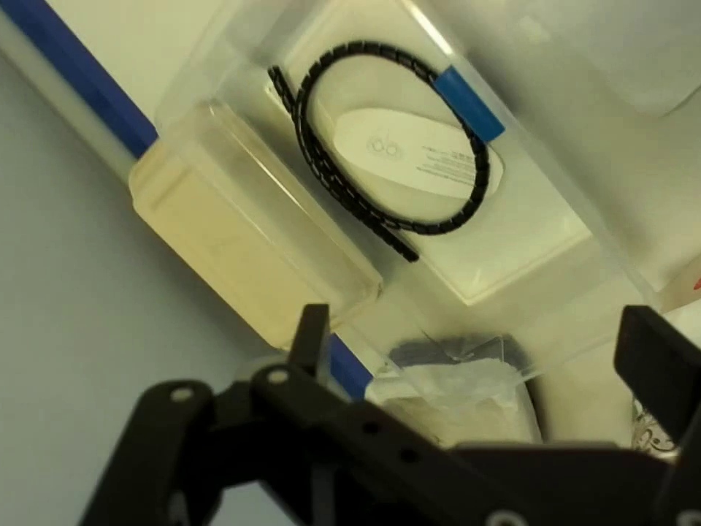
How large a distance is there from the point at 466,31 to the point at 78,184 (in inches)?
16.19

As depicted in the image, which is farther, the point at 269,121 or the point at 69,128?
the point at 69,128

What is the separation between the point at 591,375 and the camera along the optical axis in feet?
1.717

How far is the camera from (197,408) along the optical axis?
0.342ft

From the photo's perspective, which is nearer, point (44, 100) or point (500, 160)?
point (500, 160)

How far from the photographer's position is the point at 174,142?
17.71 inches

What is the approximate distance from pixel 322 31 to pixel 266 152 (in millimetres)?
111

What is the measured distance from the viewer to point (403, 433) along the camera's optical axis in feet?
0.295

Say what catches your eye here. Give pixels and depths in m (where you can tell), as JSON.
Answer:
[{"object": "looped black cable", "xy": [434, 228]}, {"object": "blue sleeve", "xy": [468, 104], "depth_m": 0.397}, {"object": "beige takeout box", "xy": [204, 241], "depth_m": 0.482}]

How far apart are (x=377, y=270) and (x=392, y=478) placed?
0.462 m

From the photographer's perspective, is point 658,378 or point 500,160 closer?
point 658,378

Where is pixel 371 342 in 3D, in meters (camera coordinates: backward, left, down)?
(-0.592, -0.023, 0.088)

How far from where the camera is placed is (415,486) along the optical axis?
0.077 metres

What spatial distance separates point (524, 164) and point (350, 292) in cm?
18.1

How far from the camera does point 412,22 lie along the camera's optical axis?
40.7cm

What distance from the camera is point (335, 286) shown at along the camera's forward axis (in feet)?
1.519

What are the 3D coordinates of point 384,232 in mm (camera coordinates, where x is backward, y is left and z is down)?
(-497, -32, -28)

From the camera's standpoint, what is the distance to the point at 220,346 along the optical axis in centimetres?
61.2
